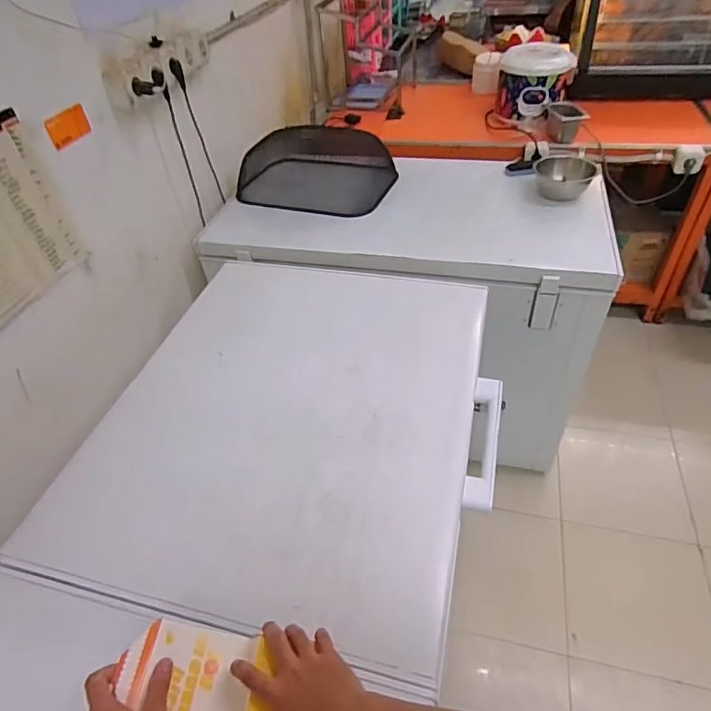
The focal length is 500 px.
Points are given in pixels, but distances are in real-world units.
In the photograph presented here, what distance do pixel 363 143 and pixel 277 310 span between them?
32.83 inches

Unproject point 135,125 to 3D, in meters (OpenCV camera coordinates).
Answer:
(-0.533, -0.558, 1.201)

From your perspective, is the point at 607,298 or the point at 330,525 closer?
the point at 330,525

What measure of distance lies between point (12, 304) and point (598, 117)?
245.0cm

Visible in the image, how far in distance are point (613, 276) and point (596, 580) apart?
1.015 metres

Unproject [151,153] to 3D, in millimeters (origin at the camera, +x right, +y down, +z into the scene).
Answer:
(-526, -520, 1273)

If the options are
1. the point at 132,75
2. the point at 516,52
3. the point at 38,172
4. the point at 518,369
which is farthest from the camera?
the point at 516,52

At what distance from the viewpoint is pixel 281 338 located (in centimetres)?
114.0

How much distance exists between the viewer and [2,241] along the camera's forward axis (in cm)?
91.5

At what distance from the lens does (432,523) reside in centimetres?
76.9

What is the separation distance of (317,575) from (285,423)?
32.0 cm

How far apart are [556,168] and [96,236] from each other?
1283 millimetres

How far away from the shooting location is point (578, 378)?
1.502m

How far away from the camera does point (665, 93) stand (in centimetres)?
216.6

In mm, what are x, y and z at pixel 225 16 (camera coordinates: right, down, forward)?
(-415, -1085, 1585)

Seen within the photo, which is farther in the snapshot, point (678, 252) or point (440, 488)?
point (678, 252)

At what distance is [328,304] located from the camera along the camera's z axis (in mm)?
1211

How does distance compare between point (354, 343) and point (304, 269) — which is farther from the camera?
point (304, 269)

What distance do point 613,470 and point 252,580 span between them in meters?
1.652

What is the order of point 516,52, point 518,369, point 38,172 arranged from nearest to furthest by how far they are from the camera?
point 38,172
point 518,369
point 516,52

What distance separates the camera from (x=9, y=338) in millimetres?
968

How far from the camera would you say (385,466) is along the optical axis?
0.853 m

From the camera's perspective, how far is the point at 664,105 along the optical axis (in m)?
2.183
